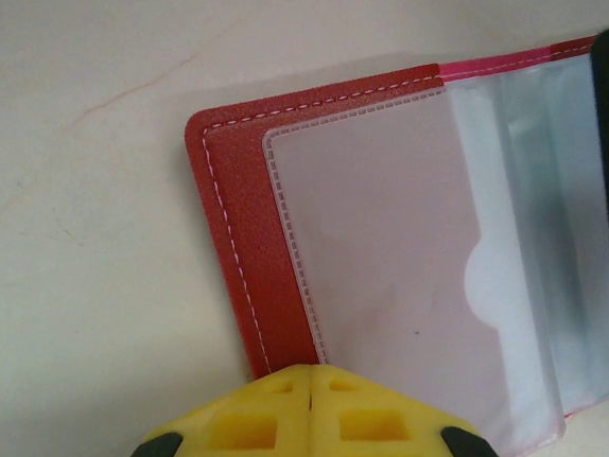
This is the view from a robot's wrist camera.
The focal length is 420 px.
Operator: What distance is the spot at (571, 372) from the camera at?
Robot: 11.7 centimeters
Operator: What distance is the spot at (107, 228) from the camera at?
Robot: 7.9 centimeters
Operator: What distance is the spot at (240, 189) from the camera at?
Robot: 8.3 centimeters
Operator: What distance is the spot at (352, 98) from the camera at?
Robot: 8.9 centimeters
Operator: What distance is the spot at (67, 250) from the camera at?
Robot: 7.7 centimeters
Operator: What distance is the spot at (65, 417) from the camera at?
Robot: 7.9 centimeters
